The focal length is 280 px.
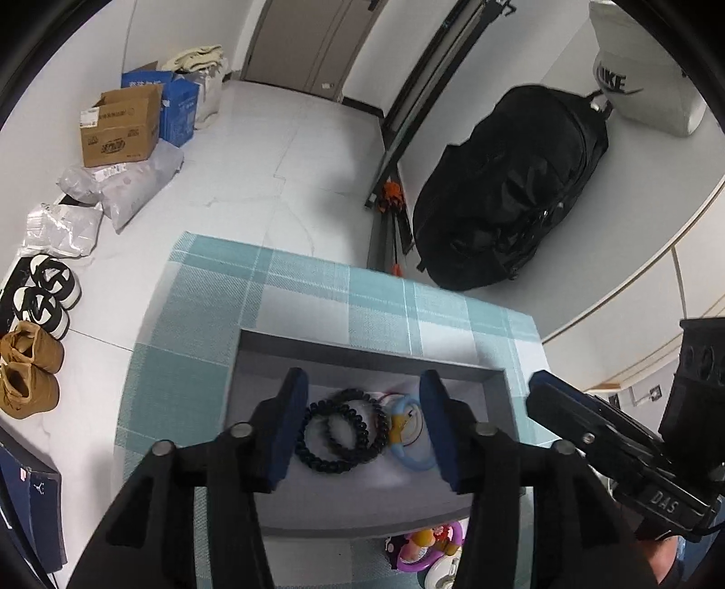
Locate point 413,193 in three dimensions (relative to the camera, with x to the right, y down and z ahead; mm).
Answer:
(202, -453, 1020)

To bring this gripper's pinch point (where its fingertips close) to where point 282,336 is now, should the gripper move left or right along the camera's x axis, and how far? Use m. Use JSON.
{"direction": "left", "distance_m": 0.038}

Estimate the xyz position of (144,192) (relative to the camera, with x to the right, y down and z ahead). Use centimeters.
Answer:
(-67.2, -36.0, 61.3)

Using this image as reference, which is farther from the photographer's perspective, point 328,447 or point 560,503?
point 328,447

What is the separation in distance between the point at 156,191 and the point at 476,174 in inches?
36.72

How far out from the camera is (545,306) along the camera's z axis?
417 millimetres

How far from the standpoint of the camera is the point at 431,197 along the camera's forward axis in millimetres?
535

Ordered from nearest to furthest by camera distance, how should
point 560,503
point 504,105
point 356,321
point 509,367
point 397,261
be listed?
point 560,503 → point 356,321 → point 509,367 → point 504,105 → point 397,261

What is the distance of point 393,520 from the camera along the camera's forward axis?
0.492 ft

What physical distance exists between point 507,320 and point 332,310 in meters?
0.232

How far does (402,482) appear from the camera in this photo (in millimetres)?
169

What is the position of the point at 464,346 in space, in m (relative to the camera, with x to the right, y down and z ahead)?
(0.105, 0.038, 0.269)

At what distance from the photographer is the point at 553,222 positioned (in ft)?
1.193

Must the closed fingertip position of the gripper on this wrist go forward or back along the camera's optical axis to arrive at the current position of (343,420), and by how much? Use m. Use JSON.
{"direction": "forward", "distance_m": 0.047}

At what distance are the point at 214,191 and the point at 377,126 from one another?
149.1 cm

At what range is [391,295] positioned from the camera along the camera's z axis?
266 millimetres

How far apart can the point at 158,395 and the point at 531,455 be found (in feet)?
0.634

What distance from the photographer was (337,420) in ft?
0.577

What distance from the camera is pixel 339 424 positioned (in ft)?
0.574

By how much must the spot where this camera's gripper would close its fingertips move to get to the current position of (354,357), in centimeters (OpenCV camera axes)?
(-0.4, -0.8, 2.2)

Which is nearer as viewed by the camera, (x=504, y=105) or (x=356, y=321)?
(x=356, y=321)

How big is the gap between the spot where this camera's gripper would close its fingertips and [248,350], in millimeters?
64

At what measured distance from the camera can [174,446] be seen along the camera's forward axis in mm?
65

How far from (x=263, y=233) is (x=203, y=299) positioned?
68.1cm

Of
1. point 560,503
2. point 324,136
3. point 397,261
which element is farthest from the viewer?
point 324,136

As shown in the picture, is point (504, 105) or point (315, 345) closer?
point (315, 345)

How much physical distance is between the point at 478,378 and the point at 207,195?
3.136 ft
